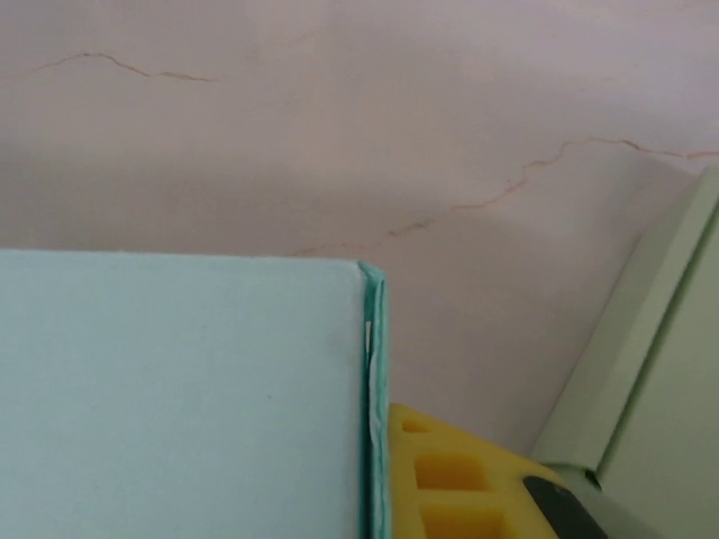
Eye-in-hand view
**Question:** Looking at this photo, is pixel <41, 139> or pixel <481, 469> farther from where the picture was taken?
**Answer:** pixel <41, 139>

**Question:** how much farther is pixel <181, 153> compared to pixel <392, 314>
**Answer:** 3.1 cm

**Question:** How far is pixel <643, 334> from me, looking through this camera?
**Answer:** 11.2 cm

